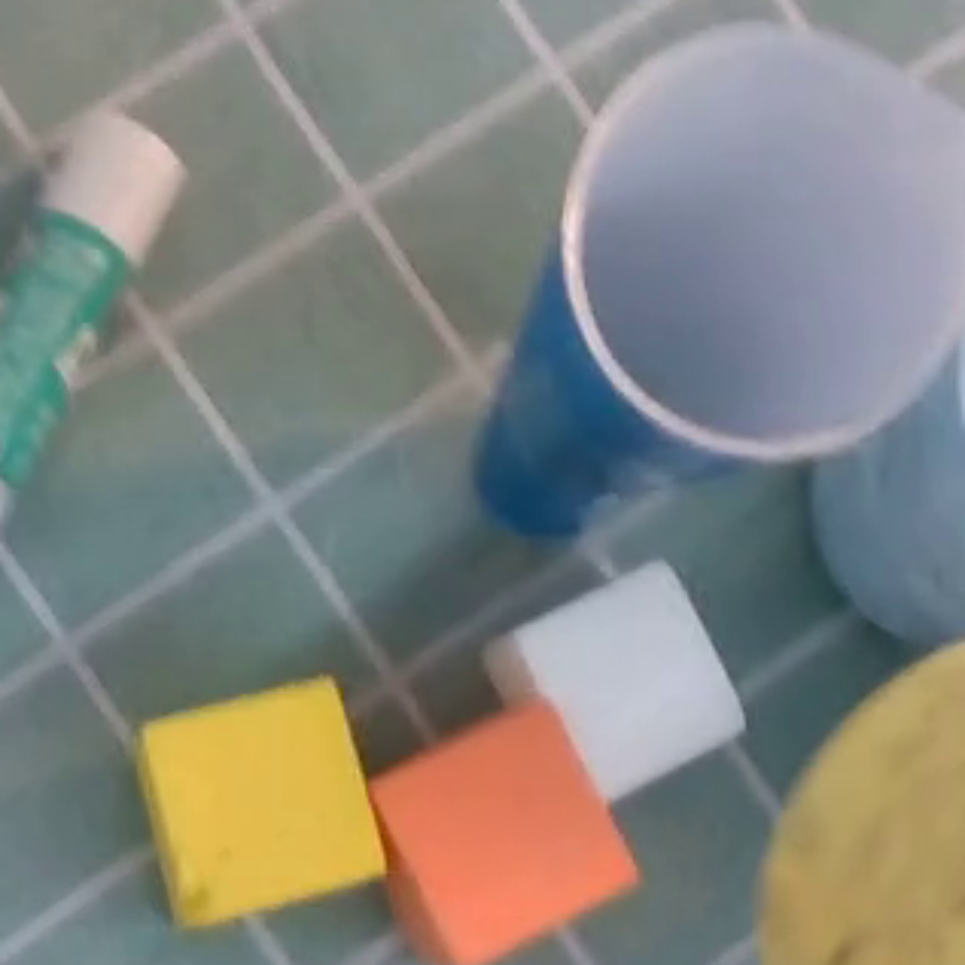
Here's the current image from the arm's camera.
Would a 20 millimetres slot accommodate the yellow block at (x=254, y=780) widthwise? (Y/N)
N

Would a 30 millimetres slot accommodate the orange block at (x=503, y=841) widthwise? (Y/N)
N

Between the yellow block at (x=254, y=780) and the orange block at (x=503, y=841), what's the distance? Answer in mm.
44 millimetres

